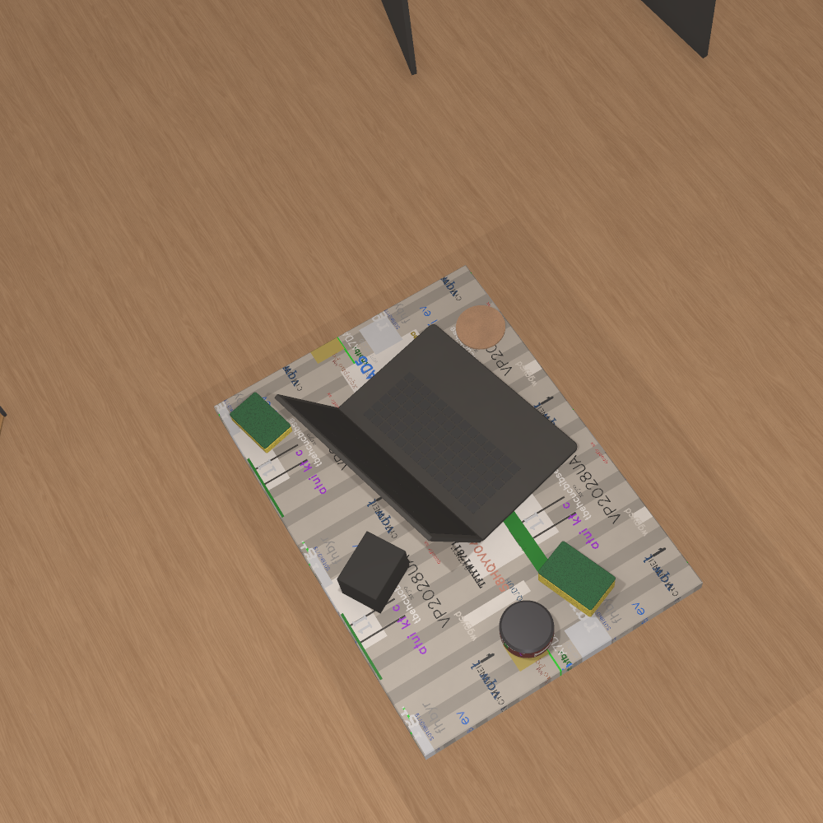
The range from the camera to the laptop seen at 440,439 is 7.6 feet.
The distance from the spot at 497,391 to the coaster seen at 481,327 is 0.4 feet.
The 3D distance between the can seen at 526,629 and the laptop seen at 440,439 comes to 1.2 feet.
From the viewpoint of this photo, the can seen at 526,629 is 7.0 feet away.
